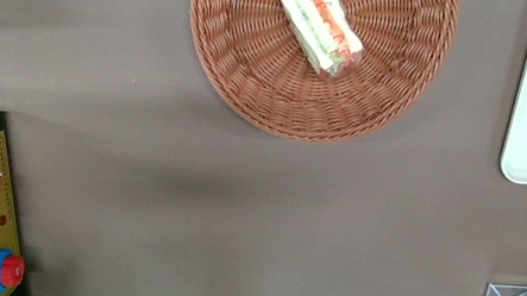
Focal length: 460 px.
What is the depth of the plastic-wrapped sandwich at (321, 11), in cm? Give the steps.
Physical size ≈ 5.2 cm
Edge pixels: (292, 26), (339, 2)
Apparent size = √((339 − 292)² + (26 − 2)²) = 53 px
Distance = focal length × physical size ÷ apparent size = 460 × 5.2 ÷ 53 = 45.1 cm
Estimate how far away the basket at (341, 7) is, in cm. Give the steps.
Physical size ≈ 29.0 cm
Edge pixels: (192, 7), (457, 7)
Apparent size = 457 − 192 = 265 px
Distance = focal length × physical size ÷ apparent size = 460 × 29.0 ÷ 265 = 50.3 cm
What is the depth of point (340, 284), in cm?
69.7
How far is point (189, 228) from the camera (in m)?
0.67
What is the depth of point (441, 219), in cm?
65.6
